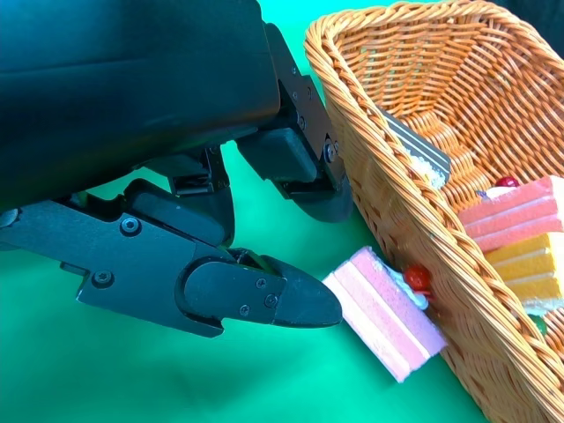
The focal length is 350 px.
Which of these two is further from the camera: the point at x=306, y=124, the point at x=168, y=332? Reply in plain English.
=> My answer is the point at x=168, y=332.
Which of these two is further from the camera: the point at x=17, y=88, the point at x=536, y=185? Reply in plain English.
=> My answer is the point at x=536, y=185.
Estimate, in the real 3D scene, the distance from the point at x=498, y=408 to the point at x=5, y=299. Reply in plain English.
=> It's about 26.2 cm.
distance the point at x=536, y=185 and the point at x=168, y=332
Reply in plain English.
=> My estimate is 22.2 cm.
